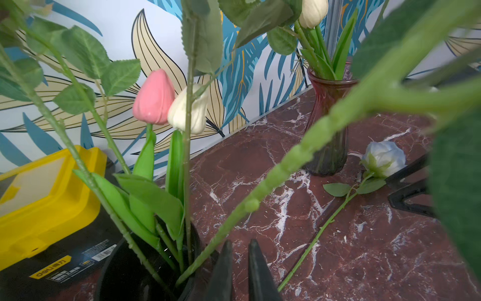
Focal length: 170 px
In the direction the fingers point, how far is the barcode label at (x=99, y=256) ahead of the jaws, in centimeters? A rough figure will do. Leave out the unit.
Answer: 13
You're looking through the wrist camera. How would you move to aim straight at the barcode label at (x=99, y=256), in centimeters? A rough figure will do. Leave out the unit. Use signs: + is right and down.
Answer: [-26, +21]
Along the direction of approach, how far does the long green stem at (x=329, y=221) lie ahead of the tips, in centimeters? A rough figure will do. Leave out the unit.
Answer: 17
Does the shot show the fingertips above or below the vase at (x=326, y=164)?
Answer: below
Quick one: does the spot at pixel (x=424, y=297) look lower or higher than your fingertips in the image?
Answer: lower
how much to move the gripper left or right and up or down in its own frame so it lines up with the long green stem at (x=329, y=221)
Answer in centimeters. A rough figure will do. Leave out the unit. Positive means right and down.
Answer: [+17, +17]
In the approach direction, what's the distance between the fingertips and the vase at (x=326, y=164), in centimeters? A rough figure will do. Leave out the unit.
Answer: 25
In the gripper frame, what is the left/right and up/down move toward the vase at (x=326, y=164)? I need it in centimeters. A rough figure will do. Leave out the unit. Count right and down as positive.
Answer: [+19, +10]
